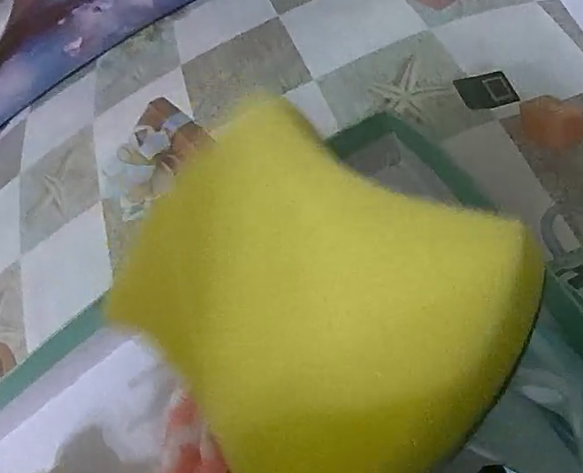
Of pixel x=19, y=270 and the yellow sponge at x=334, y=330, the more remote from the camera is pixel x=19, y=270.
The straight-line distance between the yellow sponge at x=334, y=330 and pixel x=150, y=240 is 0.06 metres.
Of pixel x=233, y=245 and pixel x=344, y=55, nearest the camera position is pixel x=233, y=245.
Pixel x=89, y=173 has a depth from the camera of 0.29 metres.
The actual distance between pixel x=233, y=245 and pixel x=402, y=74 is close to 0.15 metres.
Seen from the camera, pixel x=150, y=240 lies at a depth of 0.14 metres.
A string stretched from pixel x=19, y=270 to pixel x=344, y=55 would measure 0.21 metres.
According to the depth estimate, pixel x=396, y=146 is 0.21 metres from the camera.
